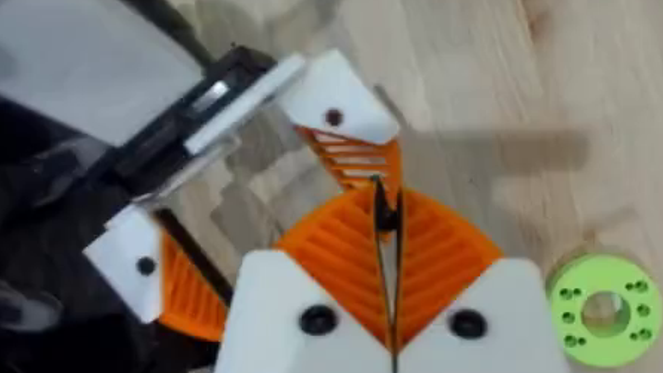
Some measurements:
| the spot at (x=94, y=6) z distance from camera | 21.2 cm |
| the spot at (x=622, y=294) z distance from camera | 40.4 cm |
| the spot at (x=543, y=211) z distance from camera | 42.7 cm |
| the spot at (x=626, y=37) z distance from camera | 40.2 cm |
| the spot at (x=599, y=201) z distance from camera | 41.9 cm |
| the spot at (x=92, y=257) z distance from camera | 30.0 cm |
